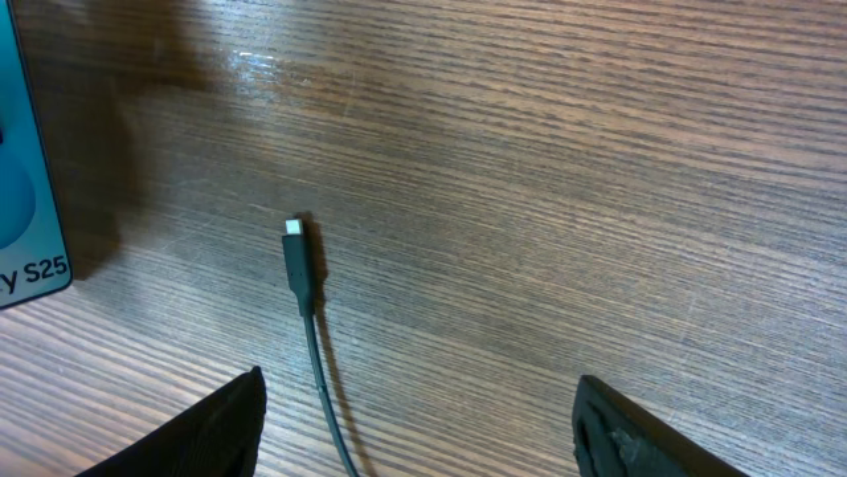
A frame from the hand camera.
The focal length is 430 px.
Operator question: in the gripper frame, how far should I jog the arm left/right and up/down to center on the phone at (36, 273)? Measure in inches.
Move the gripper 6.9 in left and 1.0 in down.
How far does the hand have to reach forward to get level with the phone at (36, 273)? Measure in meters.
Around 0.097 m to go.
